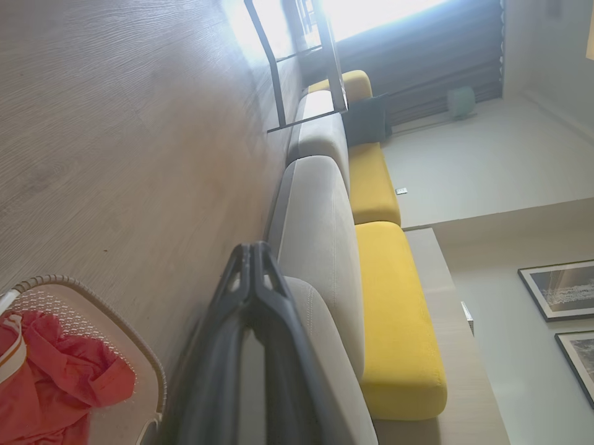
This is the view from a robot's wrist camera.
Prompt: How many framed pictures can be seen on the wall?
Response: Two framed pictures can be seen on the wall.

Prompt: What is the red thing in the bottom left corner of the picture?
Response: It is a piece of red cloth lying in a basket.

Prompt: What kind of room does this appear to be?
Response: A living room

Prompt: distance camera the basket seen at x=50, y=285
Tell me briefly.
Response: Looks like 33.5 centimetres.

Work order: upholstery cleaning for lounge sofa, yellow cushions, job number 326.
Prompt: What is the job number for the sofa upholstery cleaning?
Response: The job number is 326.

